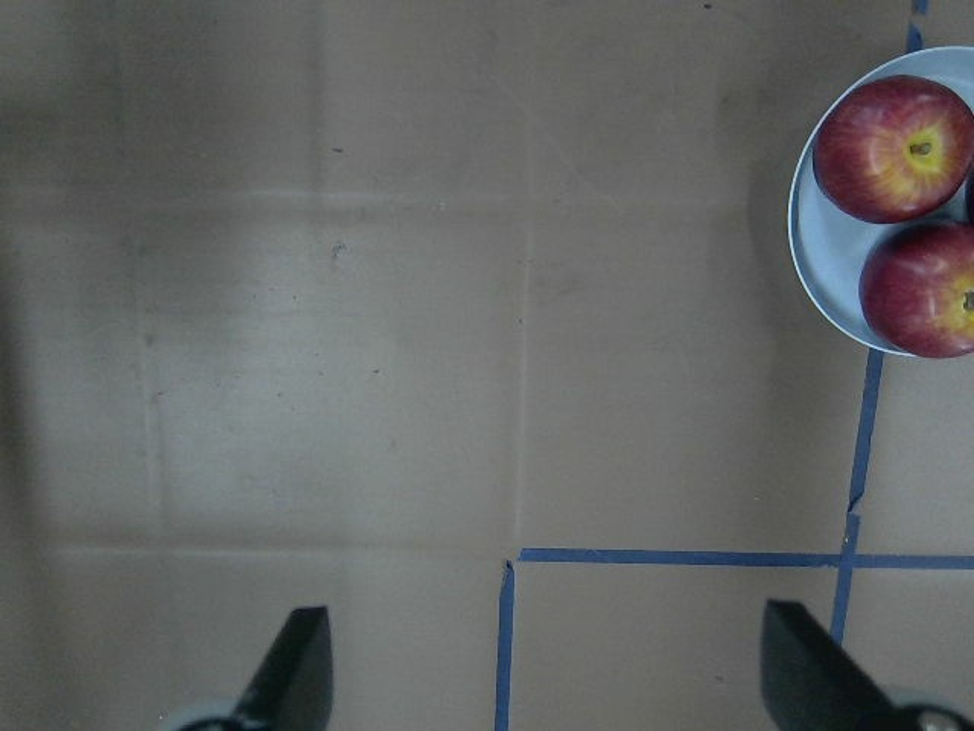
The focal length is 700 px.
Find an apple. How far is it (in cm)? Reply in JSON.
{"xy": [894, 145], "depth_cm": 36.7}
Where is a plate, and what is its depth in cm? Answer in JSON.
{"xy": [833, 242], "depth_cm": 43.9}
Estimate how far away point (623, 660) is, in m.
0.507
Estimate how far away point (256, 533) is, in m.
0.487
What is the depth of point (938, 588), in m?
0.497
